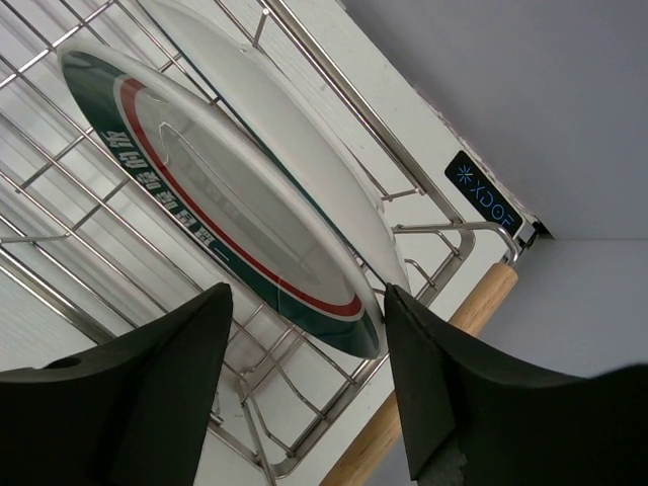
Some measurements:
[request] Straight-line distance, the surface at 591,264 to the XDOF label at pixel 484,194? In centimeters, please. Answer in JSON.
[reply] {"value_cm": 12.3}
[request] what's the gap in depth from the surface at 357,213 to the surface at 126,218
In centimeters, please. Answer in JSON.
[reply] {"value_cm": 15.5}
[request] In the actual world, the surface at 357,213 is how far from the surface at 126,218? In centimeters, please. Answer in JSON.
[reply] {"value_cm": 22.1}
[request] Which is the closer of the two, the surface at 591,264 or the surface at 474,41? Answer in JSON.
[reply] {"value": "surface at 474,41"}
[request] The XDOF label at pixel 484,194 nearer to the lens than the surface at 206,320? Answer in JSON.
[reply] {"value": false}
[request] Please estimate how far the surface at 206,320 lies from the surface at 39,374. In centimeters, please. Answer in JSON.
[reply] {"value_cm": 5.5}
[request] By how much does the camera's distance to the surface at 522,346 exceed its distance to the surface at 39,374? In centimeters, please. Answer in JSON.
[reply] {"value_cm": 31.7}
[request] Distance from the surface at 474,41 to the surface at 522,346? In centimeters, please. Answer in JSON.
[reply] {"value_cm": 27.9}
